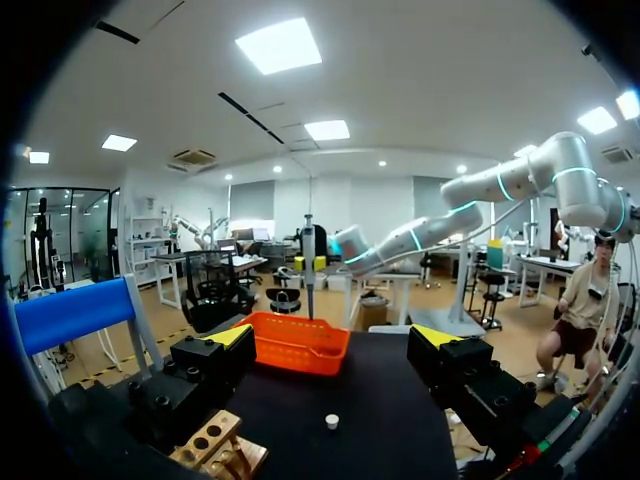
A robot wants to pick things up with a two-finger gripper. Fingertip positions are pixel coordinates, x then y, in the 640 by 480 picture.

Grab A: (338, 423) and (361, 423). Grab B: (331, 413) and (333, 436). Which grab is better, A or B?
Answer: B

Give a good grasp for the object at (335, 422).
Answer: [[320, 424], [343, 425]]

